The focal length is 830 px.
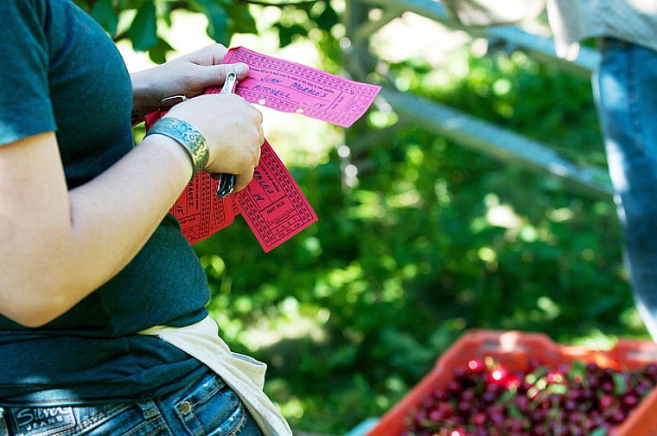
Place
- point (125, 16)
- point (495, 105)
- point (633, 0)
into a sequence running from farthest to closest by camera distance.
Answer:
point (495, 105) > point (125, 16) > point (633, 0)

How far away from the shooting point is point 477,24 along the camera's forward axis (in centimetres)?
226

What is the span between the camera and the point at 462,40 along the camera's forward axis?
5.64 m

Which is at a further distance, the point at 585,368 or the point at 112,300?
the point at 585,368

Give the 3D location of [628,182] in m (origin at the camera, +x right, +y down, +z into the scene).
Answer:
(0.78, -0.09, 2.16)

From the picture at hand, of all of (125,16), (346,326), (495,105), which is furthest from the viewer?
(495,105)

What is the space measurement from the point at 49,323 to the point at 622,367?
2.13 meters

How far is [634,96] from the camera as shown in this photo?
2094 millimetres

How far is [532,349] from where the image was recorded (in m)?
2.71

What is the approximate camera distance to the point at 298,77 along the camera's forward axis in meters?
1.03

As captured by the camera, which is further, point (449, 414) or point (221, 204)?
point (449, 414)

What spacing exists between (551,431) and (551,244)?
132cm

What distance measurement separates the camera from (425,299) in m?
3.62

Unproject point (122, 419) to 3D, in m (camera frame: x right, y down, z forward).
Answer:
(-0.21, 0.21, 0.86)

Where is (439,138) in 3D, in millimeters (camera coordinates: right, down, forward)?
(613, -436, 4578)

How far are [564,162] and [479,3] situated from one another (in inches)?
38.0

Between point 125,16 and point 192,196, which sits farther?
point 125,16

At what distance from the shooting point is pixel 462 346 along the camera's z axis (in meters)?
2.74

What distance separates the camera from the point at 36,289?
28.2 inches

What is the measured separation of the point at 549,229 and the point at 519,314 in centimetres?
38

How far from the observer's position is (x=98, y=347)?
0.86m

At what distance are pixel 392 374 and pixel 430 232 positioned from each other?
80cm

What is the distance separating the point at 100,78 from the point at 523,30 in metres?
2.27
